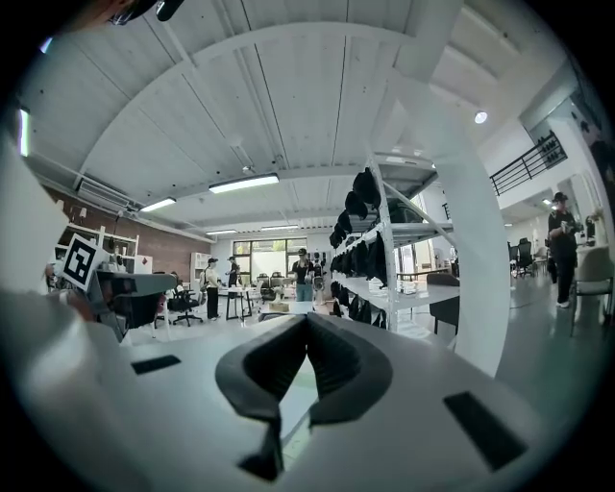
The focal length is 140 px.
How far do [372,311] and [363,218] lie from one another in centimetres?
65.9

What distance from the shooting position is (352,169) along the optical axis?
2.194 metres

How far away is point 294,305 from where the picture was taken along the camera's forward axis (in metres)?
2.126

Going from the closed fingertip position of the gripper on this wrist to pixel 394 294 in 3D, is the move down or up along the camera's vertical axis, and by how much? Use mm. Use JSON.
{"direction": "down", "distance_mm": 193}

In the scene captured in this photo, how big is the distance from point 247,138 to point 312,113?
0.892m

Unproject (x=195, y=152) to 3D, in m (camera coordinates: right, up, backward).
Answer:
(-1.618, 1.332, -1.595)

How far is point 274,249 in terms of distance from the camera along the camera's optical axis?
454.2cm

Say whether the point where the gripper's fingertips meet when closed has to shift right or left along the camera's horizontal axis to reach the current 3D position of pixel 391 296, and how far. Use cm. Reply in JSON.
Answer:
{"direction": "right", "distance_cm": 41.9}

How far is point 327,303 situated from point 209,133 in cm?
477.6

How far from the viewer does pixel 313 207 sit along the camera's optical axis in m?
3.872

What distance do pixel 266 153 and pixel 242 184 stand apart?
60.0 cm

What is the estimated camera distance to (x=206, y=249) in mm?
4801

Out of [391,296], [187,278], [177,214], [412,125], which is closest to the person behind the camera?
[391,296]

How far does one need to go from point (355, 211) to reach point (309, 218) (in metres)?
3.263

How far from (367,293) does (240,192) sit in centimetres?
306.8

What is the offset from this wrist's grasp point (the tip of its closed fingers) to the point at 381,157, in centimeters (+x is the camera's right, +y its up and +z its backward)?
(48.3, 59.6, -66.4)

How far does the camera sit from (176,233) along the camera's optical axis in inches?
157.11

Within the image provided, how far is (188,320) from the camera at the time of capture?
2403 millimetres

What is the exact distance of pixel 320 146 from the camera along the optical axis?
1813 mm

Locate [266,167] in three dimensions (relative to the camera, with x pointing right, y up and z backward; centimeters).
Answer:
(-65.8, 125.8, -219.9)

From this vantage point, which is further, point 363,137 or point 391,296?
point 363,137

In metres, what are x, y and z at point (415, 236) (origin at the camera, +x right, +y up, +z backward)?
(0.896, 0.053, -1.021)

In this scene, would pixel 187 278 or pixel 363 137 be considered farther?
pixel 187 278

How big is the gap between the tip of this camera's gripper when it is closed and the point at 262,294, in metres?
4.297

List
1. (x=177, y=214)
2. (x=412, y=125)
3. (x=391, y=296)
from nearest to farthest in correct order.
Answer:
(x=391, y=296)
(x=412, y=125)
(x=177, y=214)

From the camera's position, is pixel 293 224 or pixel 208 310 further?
pixel 293 224

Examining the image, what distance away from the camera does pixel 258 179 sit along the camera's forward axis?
1.928 meters
